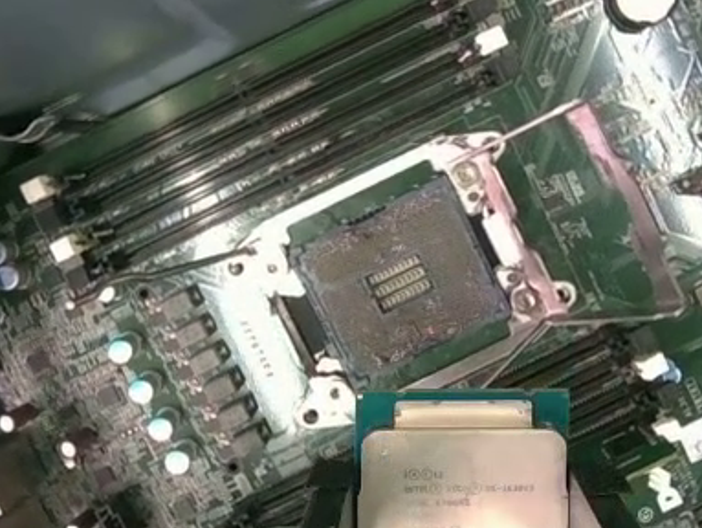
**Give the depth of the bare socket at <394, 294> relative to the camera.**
Roughly 24.5 centimetres from the viewpoint.

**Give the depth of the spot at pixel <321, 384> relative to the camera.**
Roughly 24.8 centimetres from the viewpoint.

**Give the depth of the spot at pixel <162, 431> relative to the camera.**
Roughly 25.1 centimetres from the viewpoint.

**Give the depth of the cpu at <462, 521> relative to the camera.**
Roughly 14.7 centimetres from the viewpoint.

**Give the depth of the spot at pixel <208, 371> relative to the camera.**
Roughly 24.9 centimetres from the viewpoint.

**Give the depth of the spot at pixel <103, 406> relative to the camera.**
Roughly 25.9 centimetres from the viewpoint.

